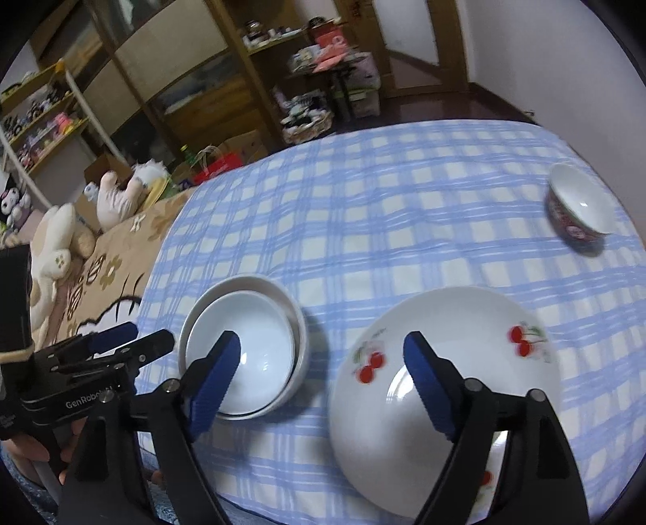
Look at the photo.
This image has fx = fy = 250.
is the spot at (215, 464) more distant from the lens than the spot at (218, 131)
Nope
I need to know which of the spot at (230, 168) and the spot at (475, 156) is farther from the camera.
The spot at (230, 168) lies farther out.
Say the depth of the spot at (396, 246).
258 millimeters or so.
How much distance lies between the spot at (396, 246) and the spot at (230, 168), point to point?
They're about 998 millimeters apart.
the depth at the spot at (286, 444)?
It's 185 millimeters away.
